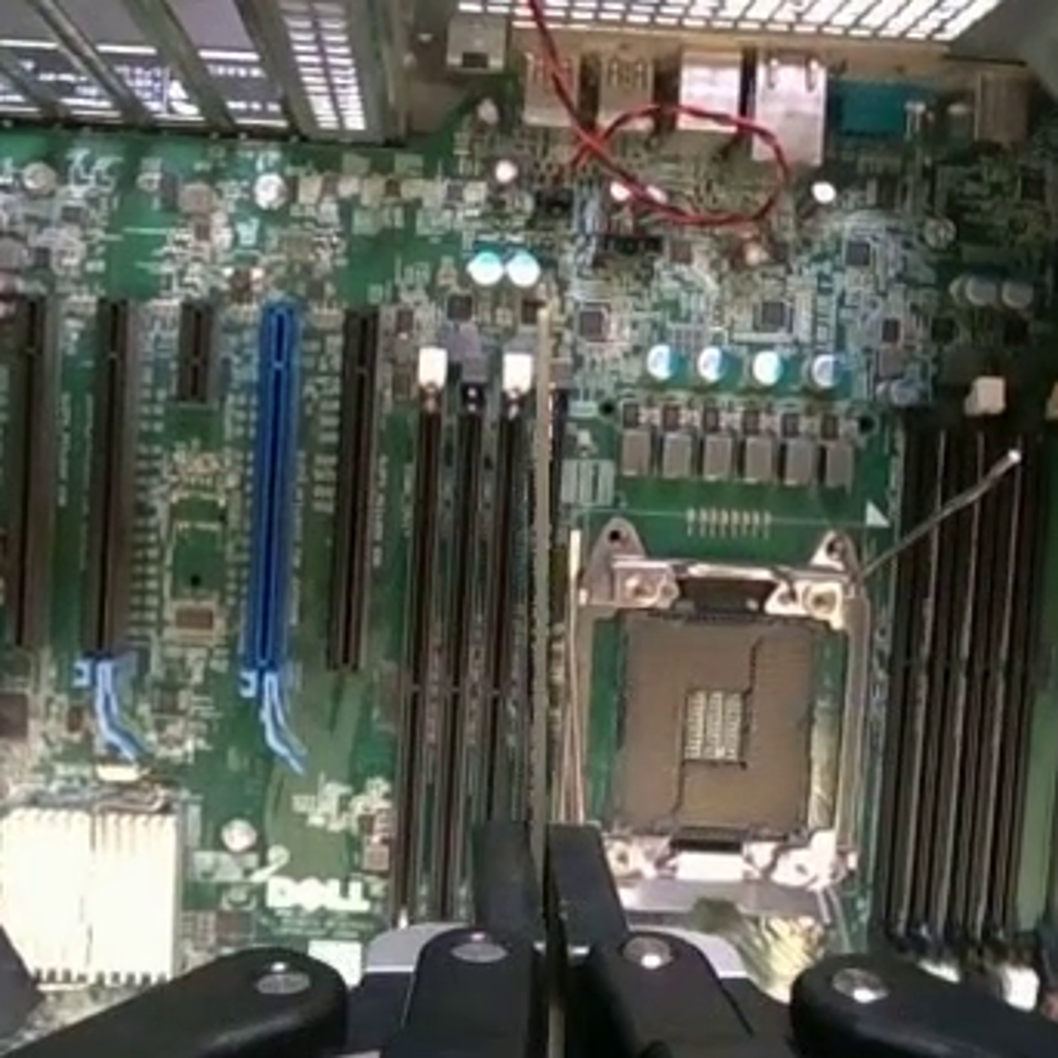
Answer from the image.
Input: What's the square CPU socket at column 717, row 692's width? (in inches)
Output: 1.9
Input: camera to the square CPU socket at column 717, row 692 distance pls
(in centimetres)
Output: 31.1
